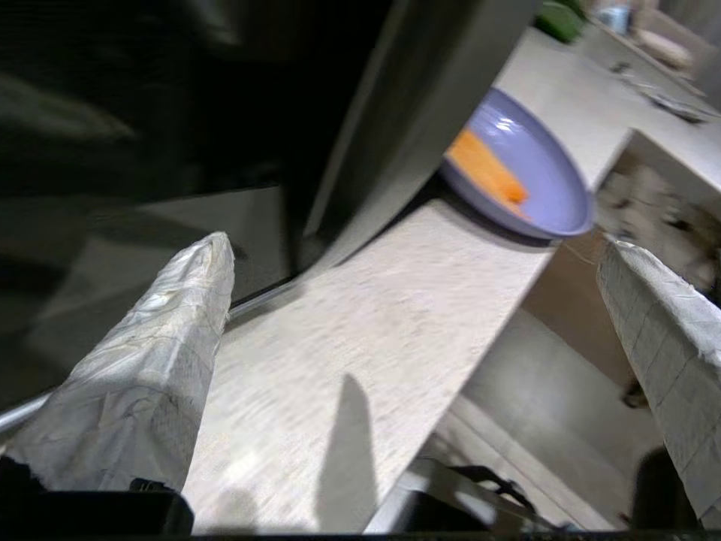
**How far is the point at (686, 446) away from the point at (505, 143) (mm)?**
435

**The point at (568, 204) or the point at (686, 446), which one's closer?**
point at (686, 446)

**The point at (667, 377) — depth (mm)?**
92

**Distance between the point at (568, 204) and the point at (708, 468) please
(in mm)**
407

